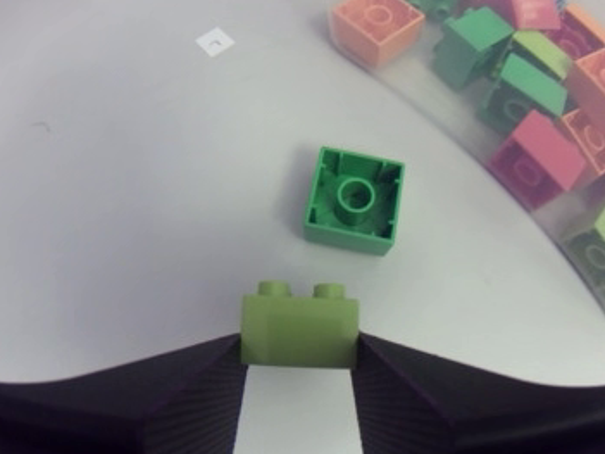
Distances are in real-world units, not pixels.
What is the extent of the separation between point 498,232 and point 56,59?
10.39 inches

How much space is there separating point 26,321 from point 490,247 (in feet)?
0.690

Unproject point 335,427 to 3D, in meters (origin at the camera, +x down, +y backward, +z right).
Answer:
(0.074, -0.132, 0.012)

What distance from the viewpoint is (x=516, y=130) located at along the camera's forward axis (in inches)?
5.03

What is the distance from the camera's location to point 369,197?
0.140m

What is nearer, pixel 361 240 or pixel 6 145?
pixel 361 240

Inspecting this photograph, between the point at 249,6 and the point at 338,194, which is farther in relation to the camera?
the point at 249,6

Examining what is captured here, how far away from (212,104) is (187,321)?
10.0cm

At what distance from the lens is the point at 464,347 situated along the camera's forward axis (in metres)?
0.140

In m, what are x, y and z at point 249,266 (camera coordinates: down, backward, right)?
(0.015, -0.152, -0.021)

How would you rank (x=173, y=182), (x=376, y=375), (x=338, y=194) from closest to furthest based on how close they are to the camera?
(x=376, y=375)
(x=338, y=194)
(x=173, y=182)

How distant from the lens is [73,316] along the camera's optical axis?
0.480 feet

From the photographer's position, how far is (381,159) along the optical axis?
0.459 feet

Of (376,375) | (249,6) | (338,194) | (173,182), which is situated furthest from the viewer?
(249,6)

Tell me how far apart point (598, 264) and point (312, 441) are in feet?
0.445

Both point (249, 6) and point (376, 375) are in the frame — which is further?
point (249, 6)

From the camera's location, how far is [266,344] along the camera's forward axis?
0.330ft

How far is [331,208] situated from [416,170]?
4.6 cm

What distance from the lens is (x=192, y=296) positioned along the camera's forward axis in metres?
0.149

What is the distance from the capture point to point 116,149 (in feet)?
0.559

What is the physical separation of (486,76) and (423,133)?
2.01 inches

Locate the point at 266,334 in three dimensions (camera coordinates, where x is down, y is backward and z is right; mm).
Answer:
(28, -101, -10)

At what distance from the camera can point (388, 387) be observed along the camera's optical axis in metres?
0.071
